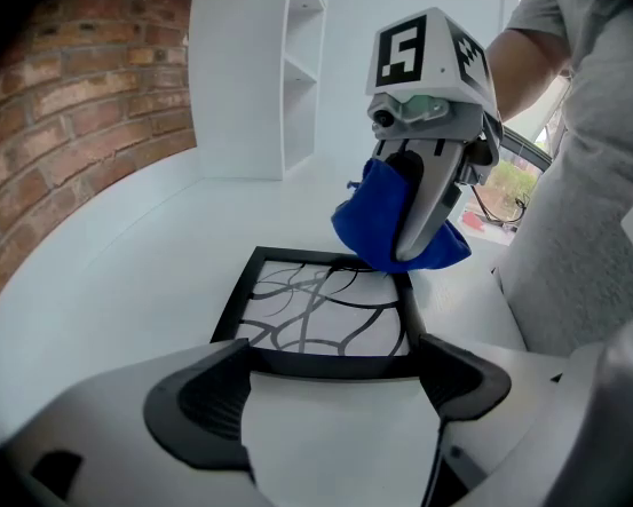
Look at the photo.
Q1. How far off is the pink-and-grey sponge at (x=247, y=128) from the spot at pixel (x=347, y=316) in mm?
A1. pink-and-grey sponge not visible

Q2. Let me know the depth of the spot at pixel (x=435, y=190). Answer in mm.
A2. approximately 99 mm

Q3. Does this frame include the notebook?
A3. no

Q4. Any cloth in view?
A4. yes

